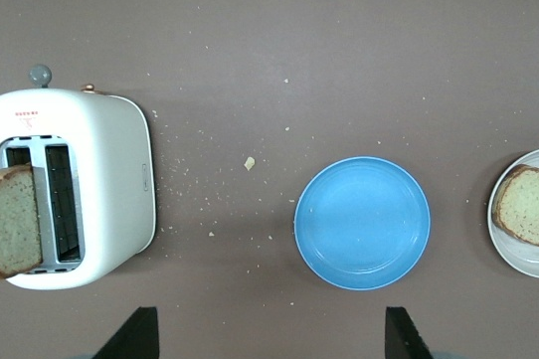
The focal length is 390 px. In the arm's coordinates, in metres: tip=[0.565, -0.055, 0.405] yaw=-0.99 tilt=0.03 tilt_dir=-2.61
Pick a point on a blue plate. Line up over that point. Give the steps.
Blue plate: at (361, 215)
Going straight down, the gripper lands at: (291, 178)
Gap right in the picture: about 0.104 m
Gap up in the picture: about -0.057 m
Picture right, in the arm's axes = (cos(yaw), sin(yaw)) = (cos(-0.99), sin(-0.99)) = (0.549, -0.836)
Picture up, in the arm's axes = (-sin(yaw), cos(yaw)) = (0.836, 0.549)
Move = gap right * picture right + gap up * picture up = 0.104 * (0.549, -0.836) + (-0.057) * (0.836, 0.549) = (0.009, -0.118) m
Target = tip + move = (0.565, -0.055) + (0.009, -0.118) = (0.574, -0.173) m
Distance to move = sqrt(0.009^2 + (-0.118)^2) = 0.118 m
Lined up before moving (within 0.02 m)? 0.118 >= 0.02, so no
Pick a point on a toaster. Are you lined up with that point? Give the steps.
Toaster: at (83, 139)
Going straight down, the gripper lands at: (291, 178)
Gap right in the picture: about -0.217 m
Gap up in the picture: about 0.069 m
Picture right, in the arm's axes = (cos(yaw), sin(yaw)) = (cos(-0.99), sin(-0.99)) = (0.549, -0.836)
Picture up, in the arm's axes = (-sin(yaw), cos(yaw)) = (0.836, 0.549)
Move = gap right * picture right + gap up * picture up = -0.217 * (0.549, -0.836) + 0.069 * (0.836, 0.549) = (-0.061, 0.219) m
Target = tip + move = (0.565, -0.055) + (-0.061, 0.219) = (0.504, 0.164) m
Distance to move = sqrt((-0.061)^2 + 0.219^2) = 0.227 m
Lined up (within 0.02 m)? 0.227 >= 0.02, so no
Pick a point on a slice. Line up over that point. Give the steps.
Slice: at (8, 234)
Going straight down, the gripper lands at: (291, 178)
Gap right in the picture: about -0.273 m
Gap up in the picture: about -0.020 m
Picture right, in the arm's axes = (cos(yaw), sin(yaw)) = (cos(-0.99), sin(-0.99)) = (0.549, -0.836)
Picture up, in the arm's axes = (-sin(yaw), cos(yaw)) = (0.836, 0.549)
Move = gap right * picture right + gap up * picture up = -0.273 * (0.549, -0.836) + (-0.020) * (0.836, 0.549) = (-0.167, 0.217) m
Target = tip + move = (0.565, -0.055) + (-0.167, 0.217) = (0.398, 0.162) m
Distance to move = sqrt((-0.167)^2 + 0.217^2) = 0.274 m
Lined up before moving (within 0.02 m)? 0.274 >= 0.02, so no
